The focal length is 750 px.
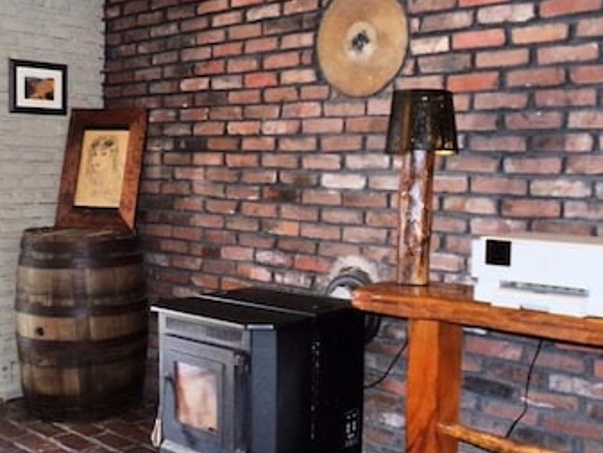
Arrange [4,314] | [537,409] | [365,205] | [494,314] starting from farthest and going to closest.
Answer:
[4,314], [365,205], [537,409], [494,314]

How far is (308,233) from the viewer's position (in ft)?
10.4

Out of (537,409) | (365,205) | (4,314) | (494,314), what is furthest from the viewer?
(4,314)

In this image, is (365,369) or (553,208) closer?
(553,208)

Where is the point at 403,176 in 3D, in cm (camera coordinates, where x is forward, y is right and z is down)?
(255, 35, -17)

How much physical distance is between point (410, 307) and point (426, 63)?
97 centimetres

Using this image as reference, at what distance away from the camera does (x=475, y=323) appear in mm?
2187

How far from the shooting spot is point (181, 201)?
12.2 ft

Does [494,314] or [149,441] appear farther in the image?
[149,441]

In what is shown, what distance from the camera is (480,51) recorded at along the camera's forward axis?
2.61m

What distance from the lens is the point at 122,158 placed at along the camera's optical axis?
12.7ft

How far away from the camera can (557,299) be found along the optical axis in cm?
205

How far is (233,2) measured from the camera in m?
3.44

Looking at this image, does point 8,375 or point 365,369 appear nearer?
point 365,369

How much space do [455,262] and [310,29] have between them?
117 centimetres

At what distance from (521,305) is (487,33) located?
102 centimetres

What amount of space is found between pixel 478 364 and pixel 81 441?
173 cm

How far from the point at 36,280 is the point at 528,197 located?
6.97ft

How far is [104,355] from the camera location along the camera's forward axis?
11.2 feet

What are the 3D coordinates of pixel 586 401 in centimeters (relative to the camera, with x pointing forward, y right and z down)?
(242, 93, 57)

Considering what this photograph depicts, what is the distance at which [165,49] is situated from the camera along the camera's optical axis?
3.76 meters

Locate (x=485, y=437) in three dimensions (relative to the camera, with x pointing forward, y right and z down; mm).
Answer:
(2309, 570, 651)

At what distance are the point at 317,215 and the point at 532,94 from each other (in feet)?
3.43
